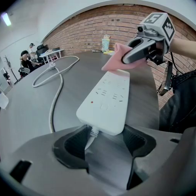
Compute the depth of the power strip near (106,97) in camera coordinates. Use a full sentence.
In camera coordinates, the power strip near (106,97) has a depth of 120 millimeters.

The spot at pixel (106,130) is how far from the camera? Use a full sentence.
The spot at pixel (106,130) lies at roughly 83 millimeters from the camera.

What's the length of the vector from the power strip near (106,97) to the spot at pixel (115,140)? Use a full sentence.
distance from the power strip near (106,97) to the spot at pixel (115,140) is roughly 87 millimeters

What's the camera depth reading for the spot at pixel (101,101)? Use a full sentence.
From the lens, the spot at pixel (101,101) is about 113 millimeters away.

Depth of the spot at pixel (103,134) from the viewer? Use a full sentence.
Relative to the camera, the spot at pixel (103,134) sits at a depth of 100 millimeters.

